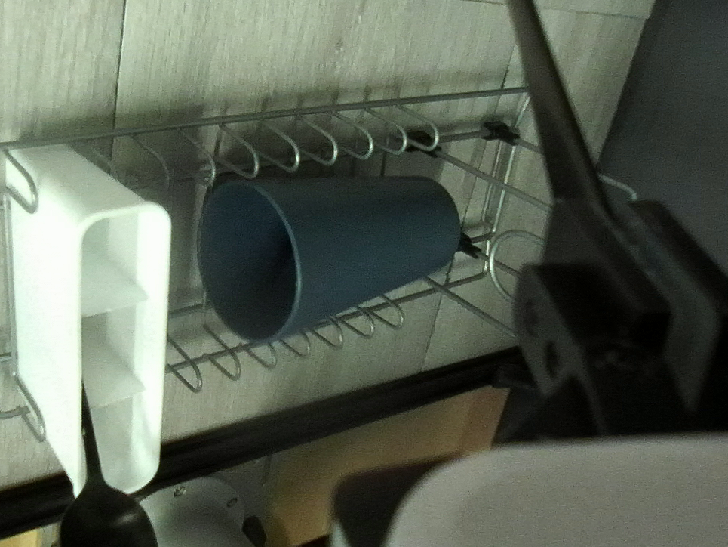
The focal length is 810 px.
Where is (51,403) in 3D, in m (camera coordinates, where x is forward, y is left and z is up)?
(0.381, 0.150, -0.062)

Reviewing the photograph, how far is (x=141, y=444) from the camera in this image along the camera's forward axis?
393mm

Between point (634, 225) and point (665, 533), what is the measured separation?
0.09 meters

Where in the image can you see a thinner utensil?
(537,51)

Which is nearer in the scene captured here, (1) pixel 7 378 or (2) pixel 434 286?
(1) pixel 7 378

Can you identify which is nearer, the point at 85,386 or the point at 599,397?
the point at 599,397

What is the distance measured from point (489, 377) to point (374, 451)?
0.409ft

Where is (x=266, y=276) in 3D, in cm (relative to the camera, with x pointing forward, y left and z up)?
(48.1, 5.8, -0.2)

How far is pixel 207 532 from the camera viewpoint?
531mm

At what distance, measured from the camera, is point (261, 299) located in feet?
1.55

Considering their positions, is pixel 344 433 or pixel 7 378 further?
pixel 344 433

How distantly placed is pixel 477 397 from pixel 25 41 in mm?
534

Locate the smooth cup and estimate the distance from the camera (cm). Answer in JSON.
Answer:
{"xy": [377, 240], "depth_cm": 45.8}

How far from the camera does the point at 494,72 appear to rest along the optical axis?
59.3cm

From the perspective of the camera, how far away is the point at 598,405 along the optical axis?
0.374ft

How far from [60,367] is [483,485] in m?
0.31

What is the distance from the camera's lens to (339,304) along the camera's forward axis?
1.488 ft

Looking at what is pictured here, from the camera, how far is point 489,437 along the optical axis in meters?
0.83

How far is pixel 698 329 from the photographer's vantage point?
131 millimetres
